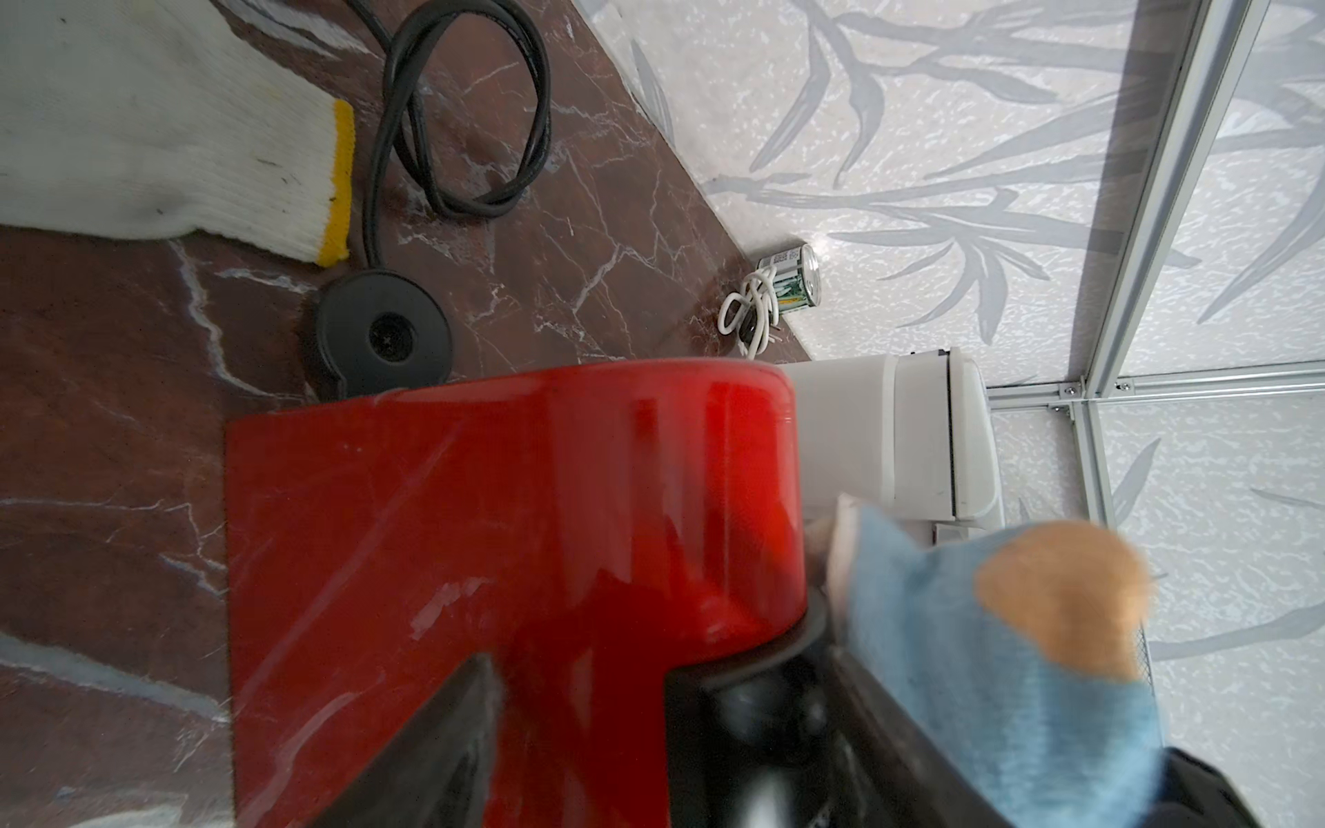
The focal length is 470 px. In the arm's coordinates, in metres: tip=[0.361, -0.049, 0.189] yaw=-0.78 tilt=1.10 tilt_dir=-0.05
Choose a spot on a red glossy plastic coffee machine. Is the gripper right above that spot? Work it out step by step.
Red glossy plastic coffee machine: pixel (526, 625)
Going straight down, the gripper lands at: (659, 674)
Gap right in the image ≈ -0.018 m
Gap up in the image ≈ 0.009 m
Image right, in the arm's axes = (cos(yaw), sin(yaw)) = (cos(-0.78), sin(-0.78)) = (0.711, -0.703)
Image up, in the arm's axes = (-sin(yaw), cos(yaw)) = (0.703, 0.711)
Move = gap right · image right + gap up · image up = -0.018 · (0.711, -0.703) + 0.009 · (0.703, 0.711) = (-0.006, 0.019) m
New position = tip + move = (0.361, -0.049) + (-0.006, 0.019) = (0.355, -0.030) m
Length of the move = √((-0.006)² + 0.019²) = 0.01992 m
Lined up (within 0.02 m)? 0.01992 < 0.02, so yes
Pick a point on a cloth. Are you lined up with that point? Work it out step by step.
Cloth: pixel (163, 136)
Going straight down, the gripper lands at: (659, 674)
Gap right in the image ≈ -0.064 m
Gap up in the image ≈ 0.150 m
Image right, in the arm's axes = (cos(yaw), sin(yaw)) = (cos(-0.78), sin(-0.78)) = (0.711, -0.703)
Image up, in the arm's axes = (-sin(yaw), cos(yaw)) = (0.703, 0.711)
Move = gap right · image right + gap up · image up = -0.064 · (0.711, -0.703) + 0.150 · (0.703, 0.711) = (0.060, 0.152) m
New position = tip + move = (0.361, -0.049) + (0.060, 0.152) = (0.421, 0.103) m
Length of the move = √(0.060² + 0.152²) = 0.163 m
Lined up (within 0.02 m)? 0.163 ≥ 0.02, so no
